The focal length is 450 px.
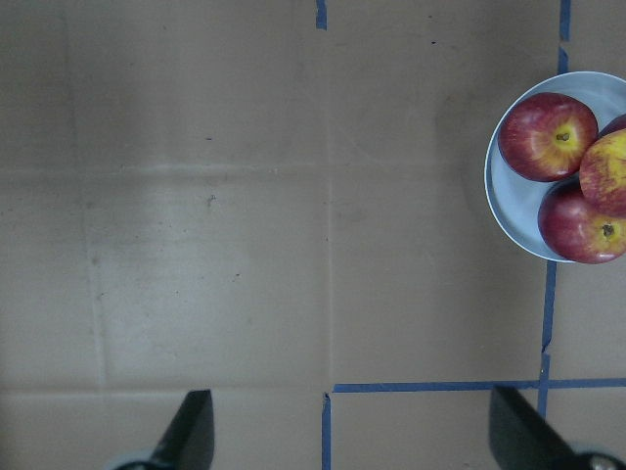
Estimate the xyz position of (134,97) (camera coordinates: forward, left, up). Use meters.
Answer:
(0.452, 0.179, 0.139)

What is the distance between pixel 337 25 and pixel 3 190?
1.243 feet

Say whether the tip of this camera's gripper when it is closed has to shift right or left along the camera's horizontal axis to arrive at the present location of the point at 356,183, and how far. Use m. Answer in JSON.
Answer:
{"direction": "right", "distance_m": 0.031}

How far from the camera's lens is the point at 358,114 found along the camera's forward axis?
0.456 metres

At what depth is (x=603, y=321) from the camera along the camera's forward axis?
49.2 centimetres

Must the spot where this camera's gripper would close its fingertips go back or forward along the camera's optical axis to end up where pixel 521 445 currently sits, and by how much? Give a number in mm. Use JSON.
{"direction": "back", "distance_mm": 39}

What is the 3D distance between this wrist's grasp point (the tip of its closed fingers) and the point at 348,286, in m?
0.325

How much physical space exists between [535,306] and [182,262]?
381 millimetres

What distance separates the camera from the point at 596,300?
0.488 meters

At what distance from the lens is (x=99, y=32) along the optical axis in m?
0.442

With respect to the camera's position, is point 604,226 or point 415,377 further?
point 415,377

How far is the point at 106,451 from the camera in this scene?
1.681ft

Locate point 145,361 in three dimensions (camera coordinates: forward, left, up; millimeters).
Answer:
(496, 185, -137)

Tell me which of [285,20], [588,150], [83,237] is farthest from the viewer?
[83,237]

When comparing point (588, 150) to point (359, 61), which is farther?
point (359, 61)

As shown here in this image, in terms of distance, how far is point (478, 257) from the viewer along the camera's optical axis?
1.575 feet

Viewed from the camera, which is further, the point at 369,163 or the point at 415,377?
the point at 415,377

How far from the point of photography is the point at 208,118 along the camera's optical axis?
45.6cm

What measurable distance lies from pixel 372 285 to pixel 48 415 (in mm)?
389

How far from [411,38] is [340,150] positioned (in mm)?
127

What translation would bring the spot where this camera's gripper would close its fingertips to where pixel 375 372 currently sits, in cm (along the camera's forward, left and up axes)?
(34.0, -5.5, -9.2)

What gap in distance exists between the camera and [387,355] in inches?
19.58

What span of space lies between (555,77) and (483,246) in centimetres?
17.6

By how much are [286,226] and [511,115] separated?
239 millimetres

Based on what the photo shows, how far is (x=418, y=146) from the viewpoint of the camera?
46.1 centimetres

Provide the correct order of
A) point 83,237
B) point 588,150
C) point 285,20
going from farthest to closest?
point 83,237
point 285,20
point 588,150

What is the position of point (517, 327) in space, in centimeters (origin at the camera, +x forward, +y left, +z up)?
(49.3, -22.1, -9.9)
